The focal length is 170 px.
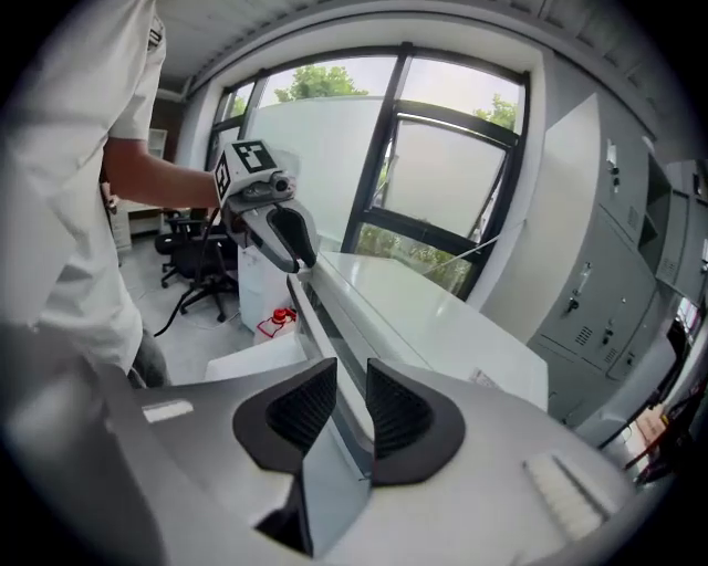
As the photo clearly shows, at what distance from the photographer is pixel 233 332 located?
44.08 inches

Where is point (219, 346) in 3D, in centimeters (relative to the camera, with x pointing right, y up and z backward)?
(-93.4, -48.8, -97.1)

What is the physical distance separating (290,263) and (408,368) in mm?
167

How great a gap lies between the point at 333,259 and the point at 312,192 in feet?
4.10

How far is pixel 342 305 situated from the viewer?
0.20 meters

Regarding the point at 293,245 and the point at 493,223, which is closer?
the point at 293,245

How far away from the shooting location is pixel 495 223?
79.9 cm

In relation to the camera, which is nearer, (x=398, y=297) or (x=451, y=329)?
(x=451, y=329)

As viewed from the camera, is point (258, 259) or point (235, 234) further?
point (258, 259)

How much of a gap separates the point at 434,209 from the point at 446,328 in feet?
3.85

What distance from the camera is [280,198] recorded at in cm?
21.9

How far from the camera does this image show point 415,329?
0.17 m

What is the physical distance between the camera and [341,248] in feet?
4.15

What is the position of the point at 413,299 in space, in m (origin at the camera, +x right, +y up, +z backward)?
(0.096, -0.031, -0.245)

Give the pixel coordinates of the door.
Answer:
[319,326]

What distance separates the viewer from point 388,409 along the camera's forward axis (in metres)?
0.07

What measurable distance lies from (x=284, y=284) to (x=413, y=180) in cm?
118.5

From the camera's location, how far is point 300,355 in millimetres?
400
